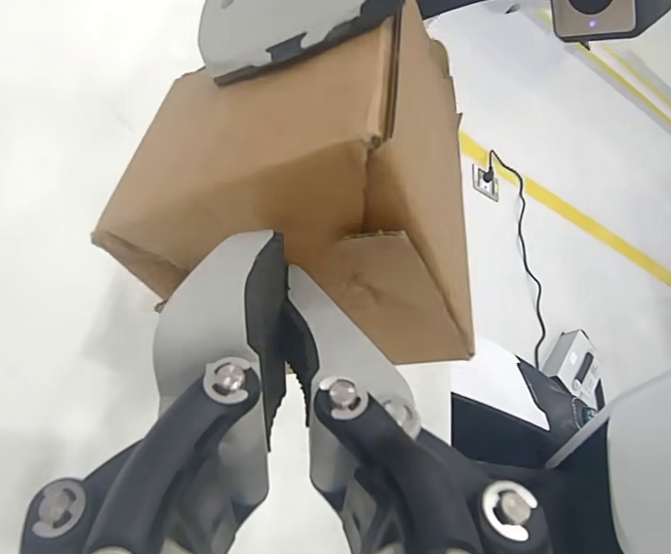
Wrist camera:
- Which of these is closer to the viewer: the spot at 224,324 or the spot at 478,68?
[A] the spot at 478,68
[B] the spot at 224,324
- B
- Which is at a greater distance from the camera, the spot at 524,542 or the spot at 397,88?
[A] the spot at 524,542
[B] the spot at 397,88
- B
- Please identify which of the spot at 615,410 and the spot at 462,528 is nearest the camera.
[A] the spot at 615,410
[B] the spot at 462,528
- B
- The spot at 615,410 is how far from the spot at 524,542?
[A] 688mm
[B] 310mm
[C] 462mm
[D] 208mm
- C
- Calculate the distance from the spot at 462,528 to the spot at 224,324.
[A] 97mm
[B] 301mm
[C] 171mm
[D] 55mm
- D
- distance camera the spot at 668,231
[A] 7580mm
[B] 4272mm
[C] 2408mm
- C
